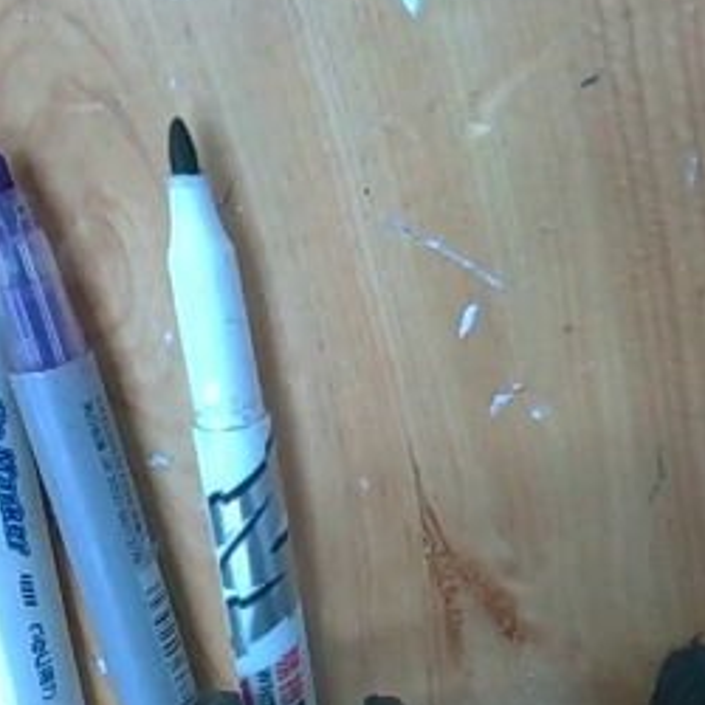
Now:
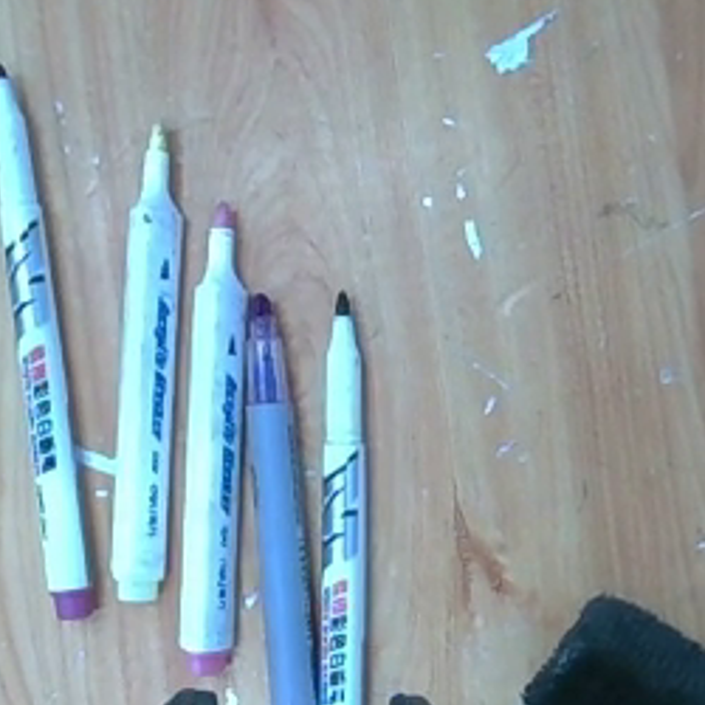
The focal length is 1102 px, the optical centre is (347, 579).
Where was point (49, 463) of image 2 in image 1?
out of view
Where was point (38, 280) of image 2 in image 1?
out of view
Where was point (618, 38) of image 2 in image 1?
out of view
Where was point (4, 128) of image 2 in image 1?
out of view
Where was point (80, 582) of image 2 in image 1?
out of view
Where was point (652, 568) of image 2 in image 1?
out of view
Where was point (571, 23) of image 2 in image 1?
out of view
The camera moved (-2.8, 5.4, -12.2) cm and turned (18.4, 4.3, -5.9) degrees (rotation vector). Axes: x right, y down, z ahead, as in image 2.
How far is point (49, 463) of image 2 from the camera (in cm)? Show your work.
Same point in image 1: out of view, so can't triangulate
Estimated depth ≈ 26.4 cm
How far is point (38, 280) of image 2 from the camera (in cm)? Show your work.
Same point in image 1: out of view, so can't triangulate
Estimated depth ≈ 26.0 cm
